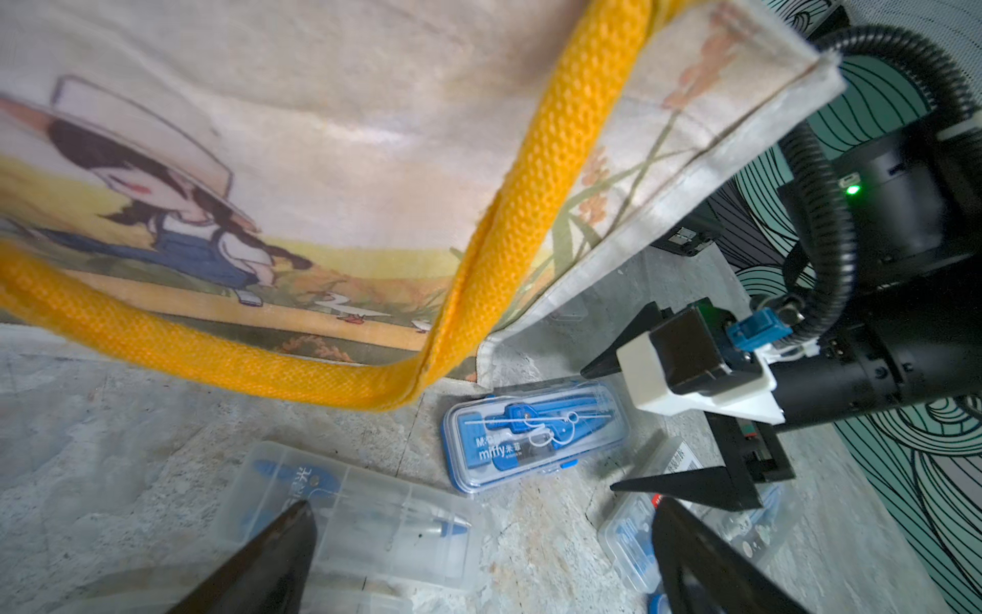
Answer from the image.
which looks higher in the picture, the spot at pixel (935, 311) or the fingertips The spot at pixel (935, 311)
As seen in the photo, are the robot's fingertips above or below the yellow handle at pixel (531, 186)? Below
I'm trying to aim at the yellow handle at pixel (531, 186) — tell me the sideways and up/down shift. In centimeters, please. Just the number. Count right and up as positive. 0.9, 7.9
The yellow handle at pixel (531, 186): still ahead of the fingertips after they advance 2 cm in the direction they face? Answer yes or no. No
